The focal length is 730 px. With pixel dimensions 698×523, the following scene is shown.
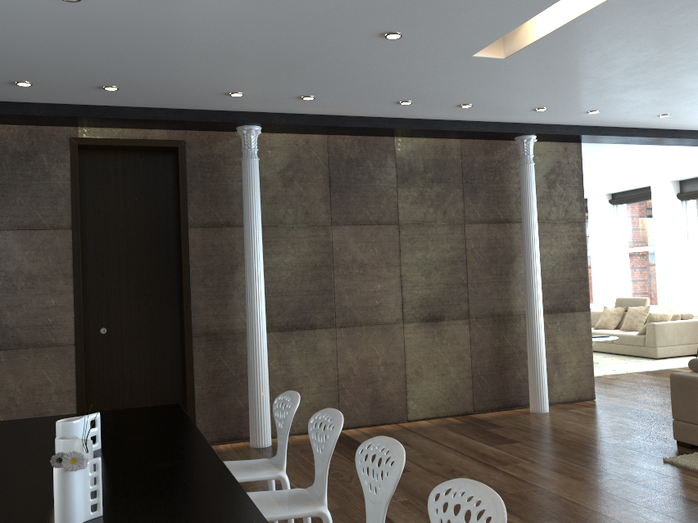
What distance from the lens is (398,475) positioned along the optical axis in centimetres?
257

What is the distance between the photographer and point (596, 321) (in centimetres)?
1334

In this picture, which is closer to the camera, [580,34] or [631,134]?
[580,34]

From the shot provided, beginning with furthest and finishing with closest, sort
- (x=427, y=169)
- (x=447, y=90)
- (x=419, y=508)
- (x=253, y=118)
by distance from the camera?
(x=427, y=169) > (x=253, y=118) > (x=447, y=90) > (x=419, y=508)

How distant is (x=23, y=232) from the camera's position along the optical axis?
20.5ft

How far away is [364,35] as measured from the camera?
4.58 metres

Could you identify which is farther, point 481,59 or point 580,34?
point 481,59

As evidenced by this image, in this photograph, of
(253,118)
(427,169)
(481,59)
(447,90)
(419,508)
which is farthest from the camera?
(427,169)

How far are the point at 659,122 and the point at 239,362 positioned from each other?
5.02 metres

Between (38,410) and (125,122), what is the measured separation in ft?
8.39

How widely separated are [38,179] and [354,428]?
3.69 metres

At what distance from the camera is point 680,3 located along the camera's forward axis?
4.21 m

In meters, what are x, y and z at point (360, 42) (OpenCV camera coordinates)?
(0.08, -1.43, 4.70)

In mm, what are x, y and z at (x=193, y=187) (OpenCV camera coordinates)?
(-1428, -687, 6726)

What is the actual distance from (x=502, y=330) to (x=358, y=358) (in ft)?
5.43

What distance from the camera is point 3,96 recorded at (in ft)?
18.7

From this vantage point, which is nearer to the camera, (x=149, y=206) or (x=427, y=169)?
(x=149, y=206)

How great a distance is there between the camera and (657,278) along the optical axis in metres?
13.1

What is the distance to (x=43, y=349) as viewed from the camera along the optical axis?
6265 millimetres

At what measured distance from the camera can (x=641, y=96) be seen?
6.44m

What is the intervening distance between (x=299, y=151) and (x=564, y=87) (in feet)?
8.32

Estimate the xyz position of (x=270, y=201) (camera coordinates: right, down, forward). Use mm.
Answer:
(-746, -571, 6957)

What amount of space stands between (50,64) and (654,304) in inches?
468
